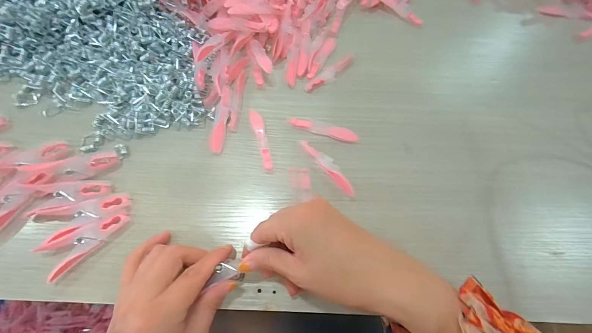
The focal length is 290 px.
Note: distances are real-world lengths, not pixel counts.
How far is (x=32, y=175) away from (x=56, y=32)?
181mm

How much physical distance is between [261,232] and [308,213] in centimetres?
4.8

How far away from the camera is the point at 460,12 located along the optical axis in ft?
1.350

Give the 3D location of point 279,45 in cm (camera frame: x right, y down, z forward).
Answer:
(-2.1, -15.2, 36.7)

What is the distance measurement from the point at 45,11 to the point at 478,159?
519 millimetres

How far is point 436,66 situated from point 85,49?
0.425 metres

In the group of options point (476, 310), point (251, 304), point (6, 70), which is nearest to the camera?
point (476, 310)

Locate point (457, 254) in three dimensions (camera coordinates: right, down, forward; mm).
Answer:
(151, 82, 274)

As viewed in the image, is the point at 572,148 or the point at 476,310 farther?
the point at 572,148

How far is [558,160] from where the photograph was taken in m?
0.318

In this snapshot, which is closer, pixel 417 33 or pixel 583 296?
pixel 583 296

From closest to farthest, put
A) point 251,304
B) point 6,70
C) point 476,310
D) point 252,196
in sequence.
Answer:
point 476,310
point 251,304
point 252,196
point 6,70

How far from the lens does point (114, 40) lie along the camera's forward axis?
0.346 metres

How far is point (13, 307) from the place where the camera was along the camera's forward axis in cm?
77.3

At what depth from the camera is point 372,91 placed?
34.7 cm

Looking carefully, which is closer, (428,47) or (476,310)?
(476,310)

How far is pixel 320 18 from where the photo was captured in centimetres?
38.9

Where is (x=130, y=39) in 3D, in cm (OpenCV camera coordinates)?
(-19.7, -15.2, 35.0)

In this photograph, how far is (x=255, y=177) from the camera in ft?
1.005

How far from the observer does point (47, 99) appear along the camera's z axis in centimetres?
34.1

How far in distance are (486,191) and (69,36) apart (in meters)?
0.501

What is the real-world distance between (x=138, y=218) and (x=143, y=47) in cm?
20.6

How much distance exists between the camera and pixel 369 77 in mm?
354
